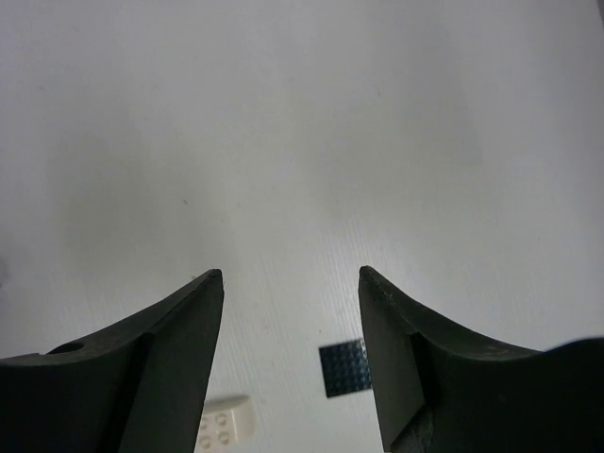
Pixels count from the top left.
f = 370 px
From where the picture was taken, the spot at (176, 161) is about 34.3 cm away.
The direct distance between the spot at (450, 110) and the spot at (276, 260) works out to 23.2 cm.
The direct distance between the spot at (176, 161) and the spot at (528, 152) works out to 35.6 cm.
